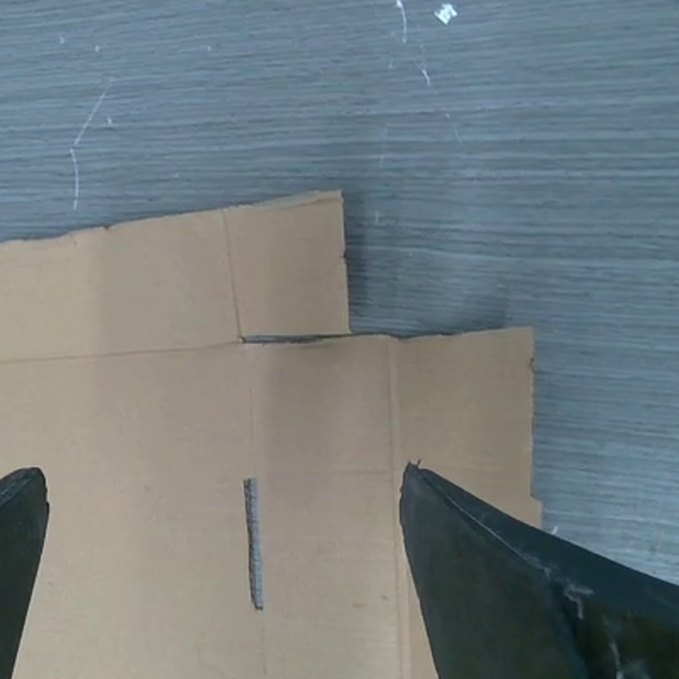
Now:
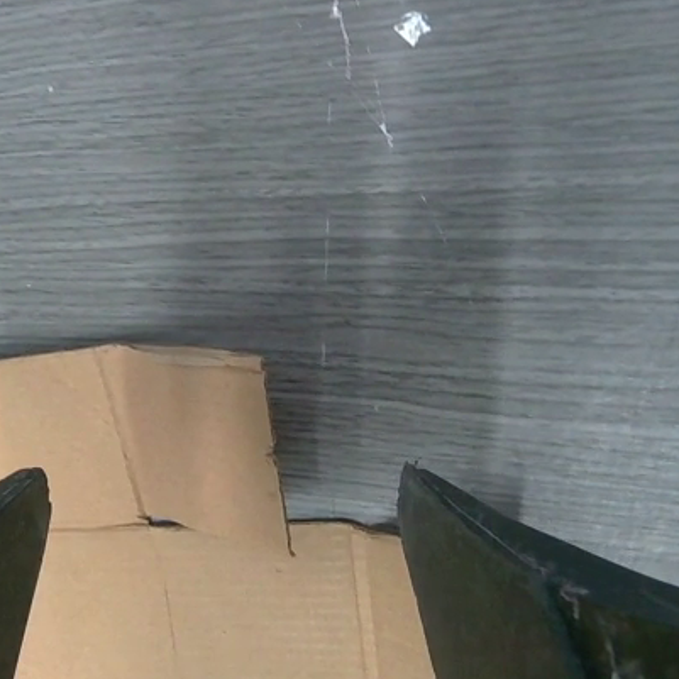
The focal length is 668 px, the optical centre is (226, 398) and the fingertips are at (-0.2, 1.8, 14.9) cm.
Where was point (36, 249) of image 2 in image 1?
[185, 151]
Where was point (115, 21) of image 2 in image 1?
[258, 7]
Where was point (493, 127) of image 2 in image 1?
[493, 72]
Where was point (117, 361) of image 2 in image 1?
[238, 216]
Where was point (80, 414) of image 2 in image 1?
[205, 257]
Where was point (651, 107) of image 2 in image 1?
[588, 59]
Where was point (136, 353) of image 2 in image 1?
[252, 208]
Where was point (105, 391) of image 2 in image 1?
[226, 240]
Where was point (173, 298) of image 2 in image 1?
[277, 183]
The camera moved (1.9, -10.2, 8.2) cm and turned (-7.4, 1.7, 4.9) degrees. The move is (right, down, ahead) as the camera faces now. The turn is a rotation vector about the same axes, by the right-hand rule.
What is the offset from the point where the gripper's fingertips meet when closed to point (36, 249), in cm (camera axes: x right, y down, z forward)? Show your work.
Same point in image 1: (185, 151)
Lens distortion: small
Corrected for the turn = (185, 151) rotated by (7.4, -1.7, -4.9) degrees = (136, 52)
Parallax in y = 52 - 249 = -197 px
Pixels from centre = 52 - 398 = -346 px
Depth = (focal length * move down - pixels from centre * move ahead) / parallax = (668 * (-10.2) - (-346) * 8.2) / (-197) = (-6813.6 - (-2837.2)) / (-197) = -3976.4 / (-197) = 20.2 cm
Right of the camera = (x - centre x) * depth / focal length = (36 - 226) * 20.2 / 668 = -5.7 cm
Down from the camera = (y - centre y) * depth / focal length = (249 - 398) * 20.2 / 668 = -4.5 cm
From the fingertips = (right, down, depth) - fingertips = (-5.7, -4.5, 20.2) - (-0.2, 1.8, 14.9) = (-5.5, -6.3, 5.3) cm
If I closed now, would that point be between the fingertips? no
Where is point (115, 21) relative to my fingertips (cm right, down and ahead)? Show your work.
Same point in image 1: (258, 7)
Lens distortion: small
Corrected for the turn = (258, 7) rotated by (7.4, -1.7, -4.9) degrees = (200, -119)
Parallax in y = -119 - 21 = -140 px
Pixels from centre = -119 - 398 = -517 px
Depth = (focal length * move down - pixels from centre * move ahead) / parallax = (668 * (-10.2) - (-517) * 8.2) / (-140) = (-6813.6 - (-4239.4)) / (-140) = -2574.2 / (-140) = 18.4 cm
Right of the camera = (x - centre x) * depth / focal length = (115 - 226) * 18.4 / 668 = -3.1 cm
Down from the camera = (y - centre y) * depth / focal length = (21 - 398) * 18.4 / 668 = -10.4 cm
From the fingertips = (right, down, depth) - fingertips = (-3.1, -10.4, 18.4) - (-0.2, 1.8, 14.9) = (-2.9, -12.2, 3.5) cm
If I closed now, would that point be between the fingertips? no
